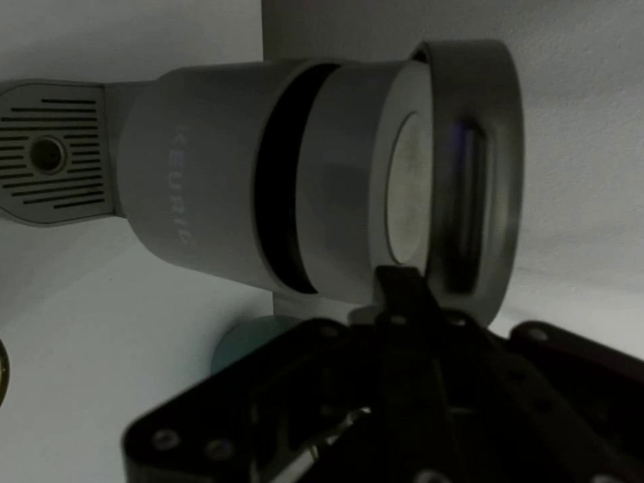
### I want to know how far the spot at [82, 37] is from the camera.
15.7 inches

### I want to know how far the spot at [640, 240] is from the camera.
23.2 inches

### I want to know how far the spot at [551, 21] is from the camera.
22.8 inches

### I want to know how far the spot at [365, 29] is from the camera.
27.8 inches

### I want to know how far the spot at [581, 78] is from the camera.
22.8 inches

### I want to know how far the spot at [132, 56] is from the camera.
17.2 inches

